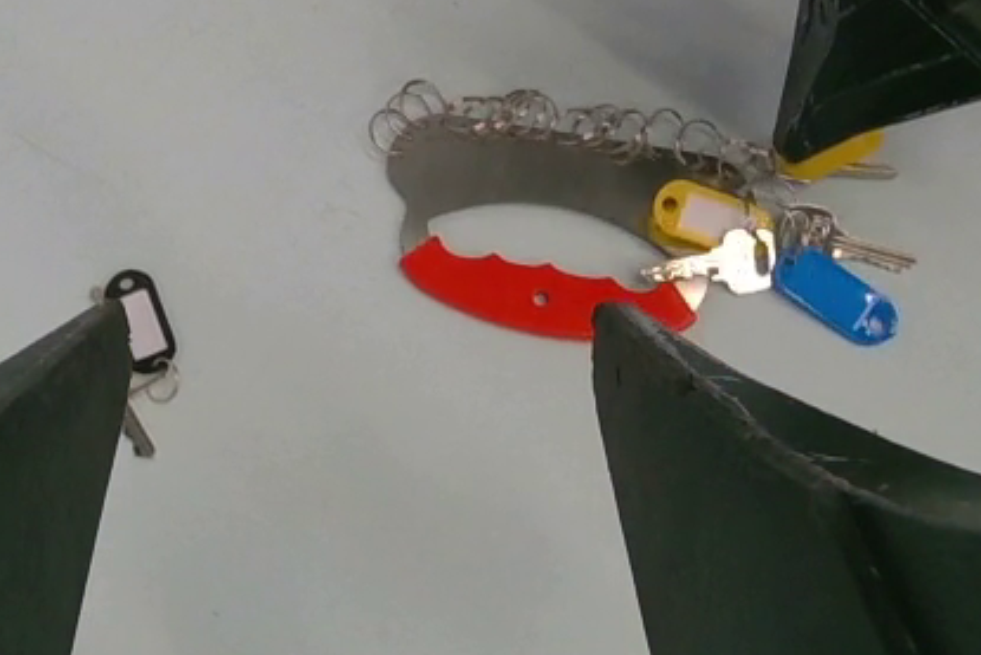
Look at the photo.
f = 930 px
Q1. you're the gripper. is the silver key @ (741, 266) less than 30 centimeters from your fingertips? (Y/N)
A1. Y

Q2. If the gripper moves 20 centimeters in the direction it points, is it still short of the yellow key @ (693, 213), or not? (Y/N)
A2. N

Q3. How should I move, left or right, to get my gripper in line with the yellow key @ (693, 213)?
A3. Going by the photo, right.

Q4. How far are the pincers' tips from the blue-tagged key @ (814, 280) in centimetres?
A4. Distance is 27.0 centimeters.

